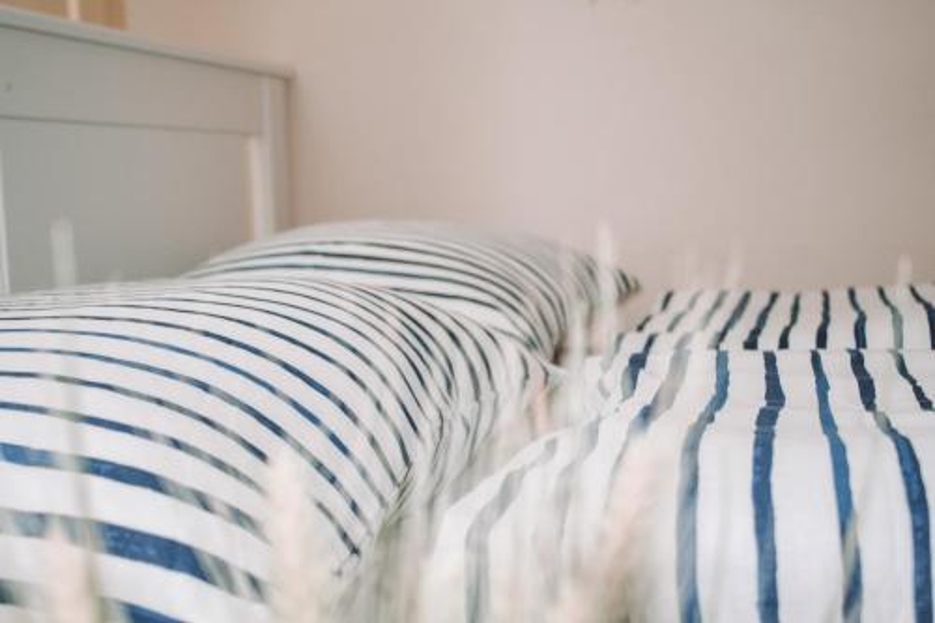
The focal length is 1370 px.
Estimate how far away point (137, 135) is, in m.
1.834
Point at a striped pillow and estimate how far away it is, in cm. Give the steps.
Position in the image: (445, 272)
Opposite edges: (195, 272), (625, 294)
Apparent size = sqrt((625 - 195)**2 + (294 - 272)**2) = 431 px
Actual size ~ 52.0 cm
Depth = focal length * actual size / apparent size = 1370 * 52.0 / 431 = 165.3 cm
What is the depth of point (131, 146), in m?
1.821
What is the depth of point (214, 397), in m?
1.060
